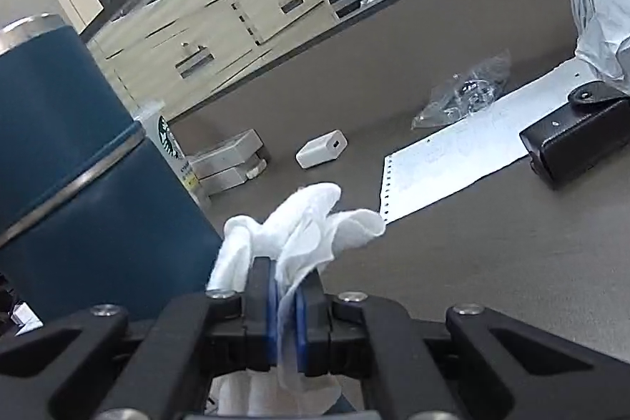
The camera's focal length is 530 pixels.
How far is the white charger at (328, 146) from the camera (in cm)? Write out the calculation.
Physical size ≈ 6.2 cm
Opposite edges: (297, 159), (346, 140)
Size in the image = √((346 - 297)² + (159 - 140)²) = 53 px
Distance = focal length · physical size / size in the image = 530 · 6.2 / 53 = 62.0 cm
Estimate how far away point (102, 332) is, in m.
0.078
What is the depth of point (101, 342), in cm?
7.6
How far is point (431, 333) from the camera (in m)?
0.085
